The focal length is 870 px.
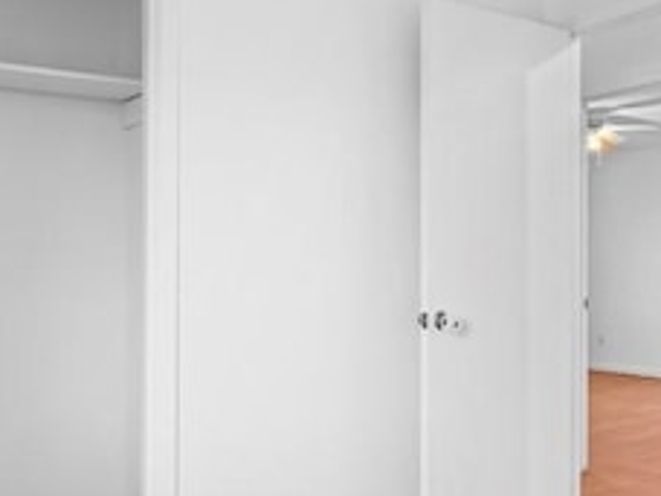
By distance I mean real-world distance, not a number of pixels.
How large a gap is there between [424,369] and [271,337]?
630mm

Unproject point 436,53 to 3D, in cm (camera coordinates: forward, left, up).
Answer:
(324, -37, 69)

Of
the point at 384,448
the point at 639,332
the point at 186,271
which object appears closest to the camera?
the point at 186,271

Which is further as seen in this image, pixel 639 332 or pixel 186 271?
pixel 639 332

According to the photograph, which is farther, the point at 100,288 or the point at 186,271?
the point at 100,288

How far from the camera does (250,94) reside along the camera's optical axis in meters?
2.88

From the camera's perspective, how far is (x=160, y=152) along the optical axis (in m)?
2.64

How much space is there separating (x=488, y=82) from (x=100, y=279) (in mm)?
1674

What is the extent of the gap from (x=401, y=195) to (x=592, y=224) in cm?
789

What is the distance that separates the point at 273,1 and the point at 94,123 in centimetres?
89

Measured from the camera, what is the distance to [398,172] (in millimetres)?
3300

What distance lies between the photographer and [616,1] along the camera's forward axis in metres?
3.61

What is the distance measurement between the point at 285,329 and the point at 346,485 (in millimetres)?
631

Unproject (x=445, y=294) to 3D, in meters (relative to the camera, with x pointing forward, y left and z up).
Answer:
(3.24, -0.41, -0.18)

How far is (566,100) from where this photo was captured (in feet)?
12.4

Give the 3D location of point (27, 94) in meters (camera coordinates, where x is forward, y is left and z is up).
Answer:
(3.20, 1.13, 0.56)

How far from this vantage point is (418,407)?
3.32 metres

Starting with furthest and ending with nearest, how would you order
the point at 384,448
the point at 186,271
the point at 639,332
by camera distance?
the point at 639,332 > the point at 384,448 > the point at 186,271

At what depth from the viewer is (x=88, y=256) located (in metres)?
3.34

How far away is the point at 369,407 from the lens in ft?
10.4

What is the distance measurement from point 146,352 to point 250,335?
38 centimetres

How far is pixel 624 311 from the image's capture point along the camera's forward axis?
10263 millimetres
